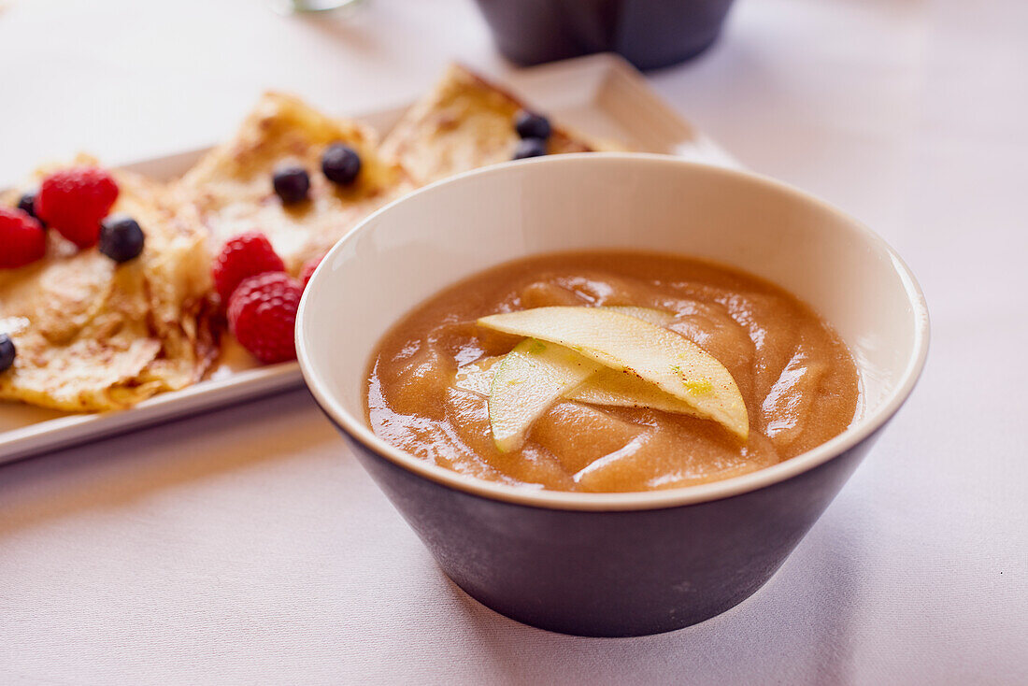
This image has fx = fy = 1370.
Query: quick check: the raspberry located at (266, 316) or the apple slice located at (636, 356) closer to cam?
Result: That would be the apple slice.
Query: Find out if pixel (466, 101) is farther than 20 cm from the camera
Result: Yep.
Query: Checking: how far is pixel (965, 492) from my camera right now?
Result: Its depth is about 31.8 cm.
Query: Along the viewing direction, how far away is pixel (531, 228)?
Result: Approximately 33.6 cm.
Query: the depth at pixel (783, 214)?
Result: 31.7 cm from the camera.
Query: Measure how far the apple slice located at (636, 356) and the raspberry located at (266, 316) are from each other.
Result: About 11.2 cm apart.
